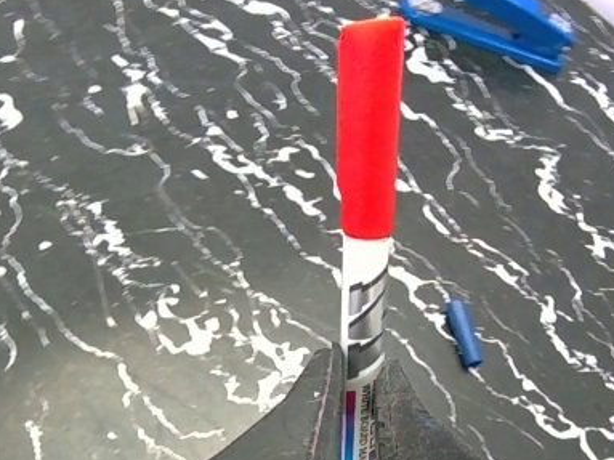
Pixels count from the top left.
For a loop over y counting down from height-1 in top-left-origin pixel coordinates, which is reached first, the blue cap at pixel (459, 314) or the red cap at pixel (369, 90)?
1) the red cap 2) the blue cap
2

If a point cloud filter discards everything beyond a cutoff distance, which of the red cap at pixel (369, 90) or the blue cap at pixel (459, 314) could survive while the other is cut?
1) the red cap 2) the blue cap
1

